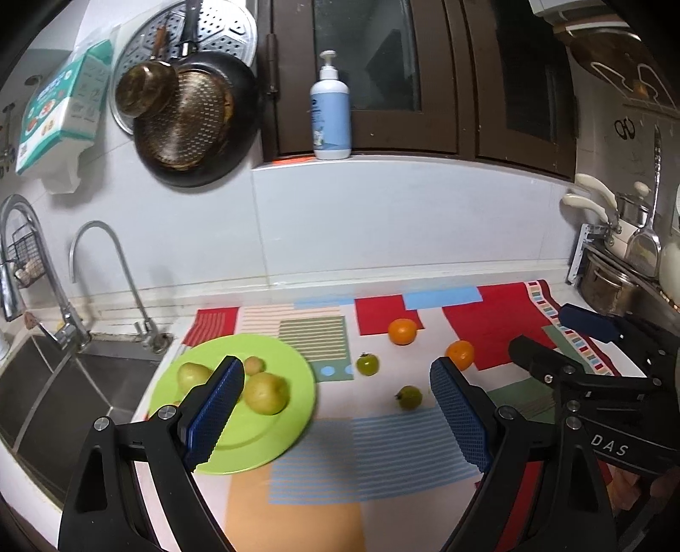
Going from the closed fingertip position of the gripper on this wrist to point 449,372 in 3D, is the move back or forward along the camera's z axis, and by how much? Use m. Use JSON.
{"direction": "back", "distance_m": 0.035}

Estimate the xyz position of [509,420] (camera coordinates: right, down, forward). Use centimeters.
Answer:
(5.7, 4.3, 6.4)

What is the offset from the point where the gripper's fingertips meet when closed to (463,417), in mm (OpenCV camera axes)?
(45, 11, -54)

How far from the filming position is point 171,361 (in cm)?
32.8

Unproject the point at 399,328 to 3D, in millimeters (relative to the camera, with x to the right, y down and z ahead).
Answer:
(88, 56, 359)

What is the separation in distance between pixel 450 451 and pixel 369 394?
121 mm

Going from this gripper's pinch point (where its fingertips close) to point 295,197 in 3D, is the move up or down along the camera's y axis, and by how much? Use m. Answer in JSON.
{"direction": "up", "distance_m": 0.177}

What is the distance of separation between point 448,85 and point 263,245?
462mm

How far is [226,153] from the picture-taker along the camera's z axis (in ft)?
1.035

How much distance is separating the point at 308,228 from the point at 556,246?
0.576m

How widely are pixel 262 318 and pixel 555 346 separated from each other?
0.510 metres

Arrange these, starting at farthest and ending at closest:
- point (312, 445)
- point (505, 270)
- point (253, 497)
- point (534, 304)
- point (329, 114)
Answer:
point (505, 270) > point (534, 304) > point (329, 114) > point (312, 445) > point (253, 497)

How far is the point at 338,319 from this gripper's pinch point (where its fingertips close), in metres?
0.296

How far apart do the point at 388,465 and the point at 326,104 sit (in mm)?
468

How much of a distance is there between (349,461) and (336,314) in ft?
0.828

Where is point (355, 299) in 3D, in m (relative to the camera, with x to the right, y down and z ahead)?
(0.033, 0.019, 0.456)

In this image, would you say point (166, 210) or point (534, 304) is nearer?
point (166, 210)

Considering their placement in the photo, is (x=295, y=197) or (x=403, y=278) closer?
(x=295, y=197)

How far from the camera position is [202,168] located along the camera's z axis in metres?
0.320

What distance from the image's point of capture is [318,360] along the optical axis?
1.155 ft

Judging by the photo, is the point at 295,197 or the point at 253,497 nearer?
the point at 253,497

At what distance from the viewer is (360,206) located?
40.1cm

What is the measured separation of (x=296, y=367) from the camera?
320 mm

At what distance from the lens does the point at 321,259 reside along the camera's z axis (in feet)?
1.455

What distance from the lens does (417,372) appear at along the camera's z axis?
0.321 metres

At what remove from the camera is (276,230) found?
411 millimetres

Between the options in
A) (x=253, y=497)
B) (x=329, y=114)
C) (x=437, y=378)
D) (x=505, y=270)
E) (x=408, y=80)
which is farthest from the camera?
(x=505, y=270)
